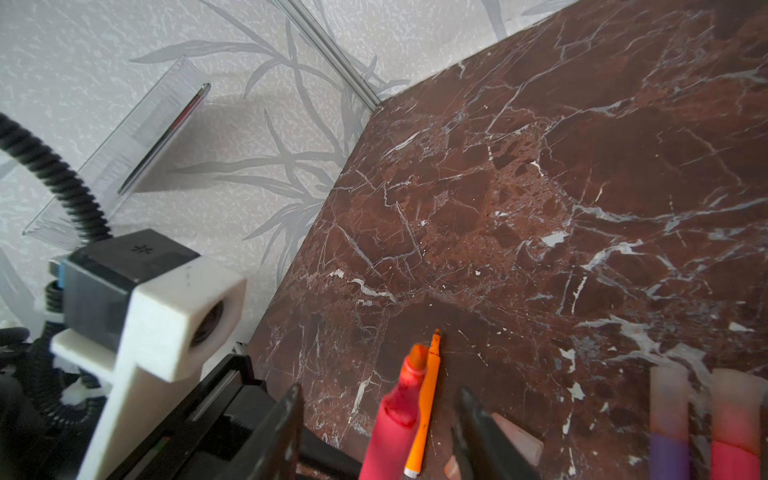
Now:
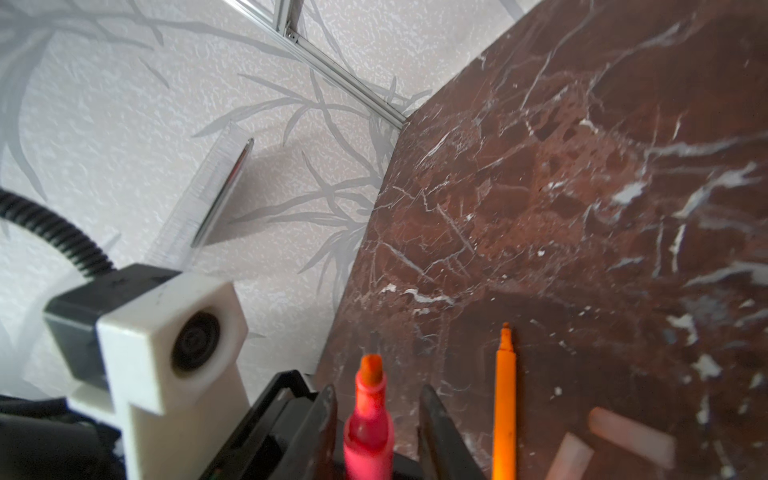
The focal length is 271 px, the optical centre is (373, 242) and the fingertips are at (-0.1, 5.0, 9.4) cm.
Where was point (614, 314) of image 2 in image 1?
[523, 338]
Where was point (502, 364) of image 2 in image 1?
[428, 365]
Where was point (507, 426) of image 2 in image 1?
[424, 418]
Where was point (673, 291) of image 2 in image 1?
[568, 328]
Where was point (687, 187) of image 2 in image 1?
[595, 245]
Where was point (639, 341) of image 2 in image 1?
[535, 363]
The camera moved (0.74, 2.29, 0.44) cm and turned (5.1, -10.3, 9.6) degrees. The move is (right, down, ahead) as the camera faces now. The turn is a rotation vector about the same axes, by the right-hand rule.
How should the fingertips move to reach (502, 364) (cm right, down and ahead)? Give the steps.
Same point in image 1: (428, 365)
Lens distortion: small
Corrected for the turn = (428, 365) rotated by (-5.1, 10.3, -9.6) degrees = (510, 388)
Parallax in y = 388 - 364 = 24 px
Pixels from centre = 388 - 242 = 146 px
Depth = (focal length * move down - pixels from centre * move ahead) / parallax = (271 * 2.29 - 146 * 0.44) / 24 = (620.59 - 64.24) / 24 = 556.35 / 24 = 23.2 cm
Right of the camera ~ 11.0 cm
Down from the camera ~ 9.8 cm
From the fingertips = (right, down, depth) - fingertips = (11.0, 9.8, 23.2) - (-0.1, 5.0, 9.4) = (11.1, 4.8, 13.8) cm
Is that point where the fingertips would close? no
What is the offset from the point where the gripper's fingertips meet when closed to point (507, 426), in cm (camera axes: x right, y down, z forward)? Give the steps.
Same point in image 1: (424, 418)
Lens distortion: small
Corrected for the turn = (424, 418) rotated by (-5.1, 10.3, -9.6) degrees = (518, 451)
Parallax in y = 451 - 426 = 25 px
Pixels from centre = 451 - 242 = 209 px
Depth = (focal length * move down - pixels from centre * move ahead) / parallax = (271 * 2.29 - 209 * 0.44) / 25 = (620.59 - 91.96) / 25 = 528.63 / 25 = 21.1 cm
Right of the camera ~ 10.5 cm
Down from the camera ~ 13.4 cm
From the fingertips = (right, down, depth) - fingertips = (10.5, 13.4, 21.1) - (-0.1, 5.0, 9.4) = (10.6, 8.4, 11.7) cm
Is that point where the fingertips would close? no
